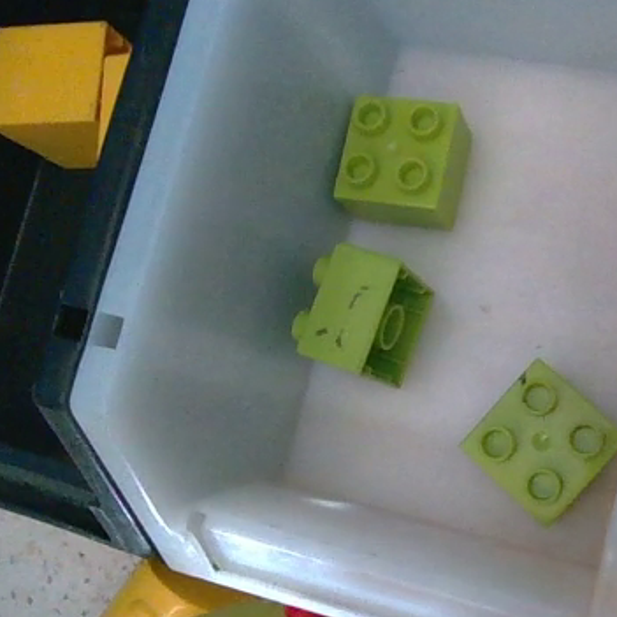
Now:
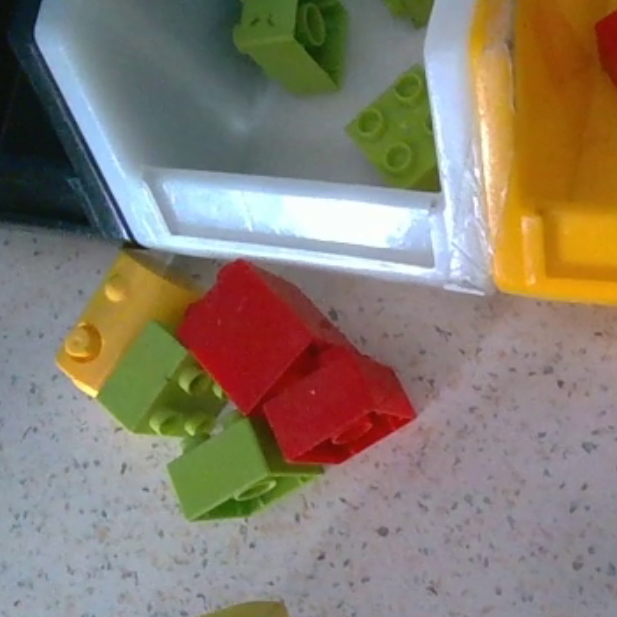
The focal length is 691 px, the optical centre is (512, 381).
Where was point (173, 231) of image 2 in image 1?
[217, 567]
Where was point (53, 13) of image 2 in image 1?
[95, 379]
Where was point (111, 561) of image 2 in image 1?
out of view
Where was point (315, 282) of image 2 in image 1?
hidden
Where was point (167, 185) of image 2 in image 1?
[218, 531]
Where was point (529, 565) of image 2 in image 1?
out of view
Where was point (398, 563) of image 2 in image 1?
out of view
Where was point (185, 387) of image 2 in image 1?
out of view
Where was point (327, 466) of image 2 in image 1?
out of view
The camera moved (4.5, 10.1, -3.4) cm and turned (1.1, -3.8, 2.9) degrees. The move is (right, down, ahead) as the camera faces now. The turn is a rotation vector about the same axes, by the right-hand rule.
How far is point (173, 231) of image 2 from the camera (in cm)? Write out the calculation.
Same point in image 1: (217, 567)
Lens distortion: small
With the camera's turn undone = (217, 567) rotated by (-1.1, 3.8, -2.9) degrees = (278, 590)
Parallax in y = 590 - 231 = 359 px
Pixels from centre = 590 - 381 = 209 px
Depth = (focal length * move down - pixels from centre * move ahead) / parallax = (691 * 10.1 - 209 * (-3.4)) / 359 = (6979.1 - (-710.6)) / 359 = 7689.7 / 359 = 21.4 cm
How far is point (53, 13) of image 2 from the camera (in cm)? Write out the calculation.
Same point in image 1: (95, 379)
Lens distortion: too large to triangulate
Depth ~ 17.6 cm
